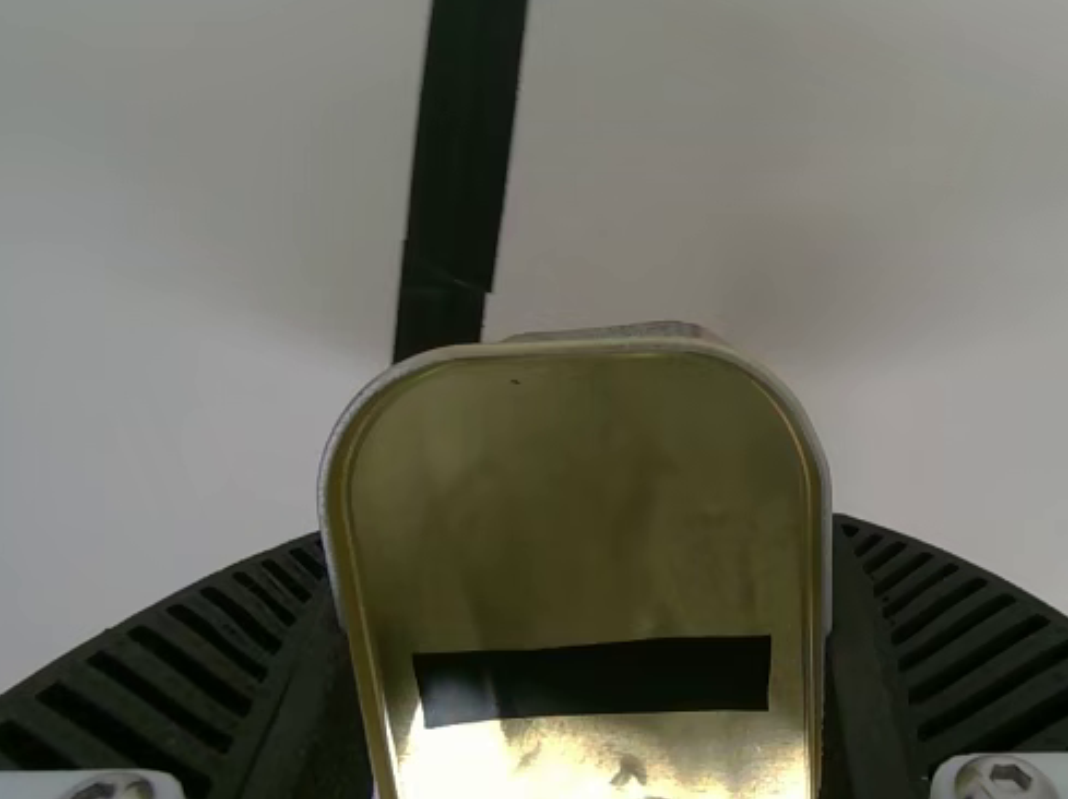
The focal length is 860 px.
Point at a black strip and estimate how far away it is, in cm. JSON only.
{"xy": [667, 675], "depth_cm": 9.6}
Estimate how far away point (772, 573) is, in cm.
9.4
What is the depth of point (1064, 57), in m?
0.18
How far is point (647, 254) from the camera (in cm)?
18.1
